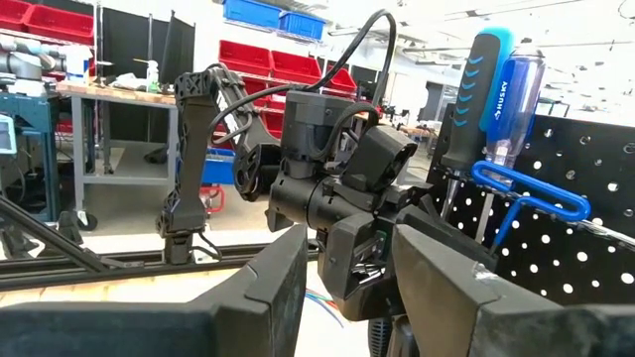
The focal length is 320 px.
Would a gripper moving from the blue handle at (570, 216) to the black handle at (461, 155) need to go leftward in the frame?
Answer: yes
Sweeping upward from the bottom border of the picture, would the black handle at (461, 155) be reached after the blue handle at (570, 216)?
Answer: yes
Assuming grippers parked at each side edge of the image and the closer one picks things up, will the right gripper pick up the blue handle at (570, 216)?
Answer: yes
